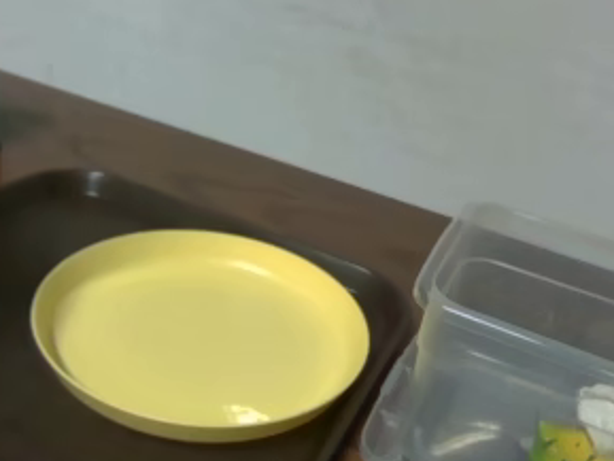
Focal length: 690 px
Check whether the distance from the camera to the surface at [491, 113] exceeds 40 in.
no

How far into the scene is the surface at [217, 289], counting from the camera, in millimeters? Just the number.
440

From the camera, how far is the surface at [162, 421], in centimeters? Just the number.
31.7

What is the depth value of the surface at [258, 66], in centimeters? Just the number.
63.8

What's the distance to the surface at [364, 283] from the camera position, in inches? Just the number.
18.6

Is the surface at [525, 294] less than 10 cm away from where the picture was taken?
no

